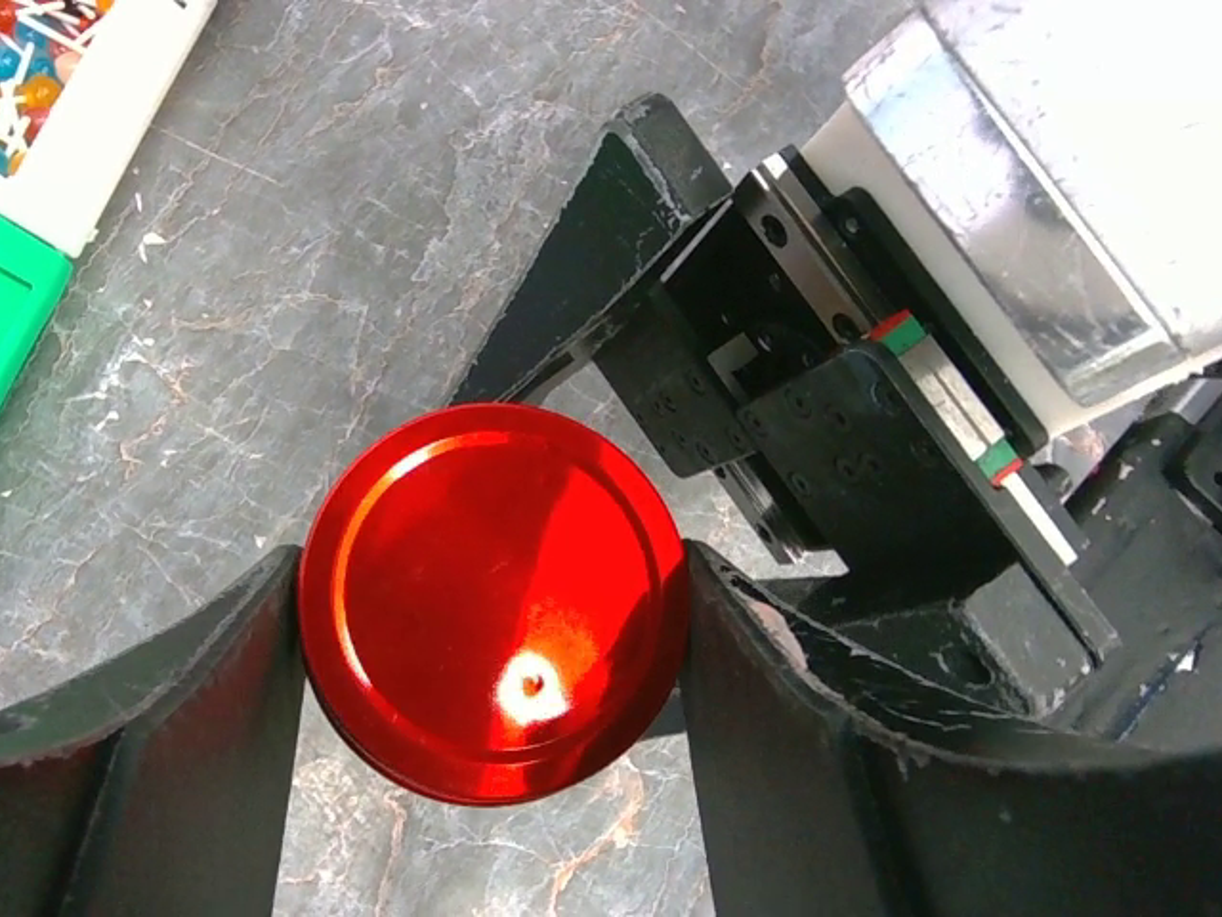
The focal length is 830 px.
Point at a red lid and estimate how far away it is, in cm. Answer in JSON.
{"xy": [495, 606], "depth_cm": 12.9}
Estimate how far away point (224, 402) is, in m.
0.315
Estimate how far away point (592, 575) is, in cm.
13.1
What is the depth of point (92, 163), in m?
0.292
